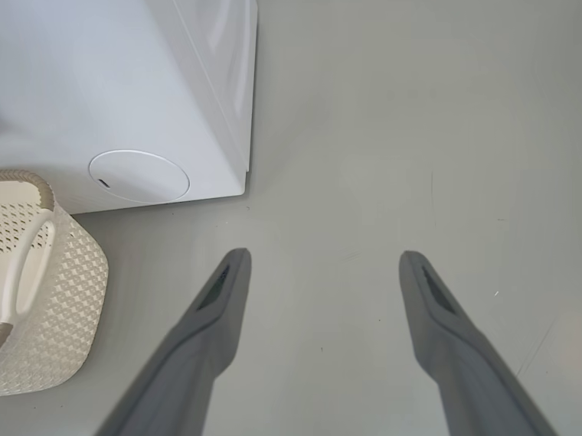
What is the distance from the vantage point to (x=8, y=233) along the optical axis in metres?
0.48

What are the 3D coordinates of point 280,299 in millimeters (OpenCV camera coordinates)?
(-10, 87, 408)

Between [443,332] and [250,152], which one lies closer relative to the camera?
[443,332]

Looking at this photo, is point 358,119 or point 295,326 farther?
point 358,119

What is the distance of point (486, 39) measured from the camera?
53.1 cm

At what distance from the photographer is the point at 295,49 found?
0.60m

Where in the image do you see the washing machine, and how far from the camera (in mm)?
(76, 62), 290 mm

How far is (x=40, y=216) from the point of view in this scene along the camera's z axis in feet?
1.12

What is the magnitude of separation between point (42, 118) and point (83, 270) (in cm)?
15.7

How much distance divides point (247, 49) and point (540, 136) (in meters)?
0.40

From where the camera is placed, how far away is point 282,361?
1.242ft

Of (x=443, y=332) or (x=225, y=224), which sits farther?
(x=225, y=224)

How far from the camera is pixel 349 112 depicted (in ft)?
1.69

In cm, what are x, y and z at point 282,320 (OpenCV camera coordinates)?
(-0.8, 10.7, 39.7)

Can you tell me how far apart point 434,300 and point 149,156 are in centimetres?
36.6

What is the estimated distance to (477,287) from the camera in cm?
37.0

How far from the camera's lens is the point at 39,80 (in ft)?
1.00

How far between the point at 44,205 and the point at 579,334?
1.655 feet
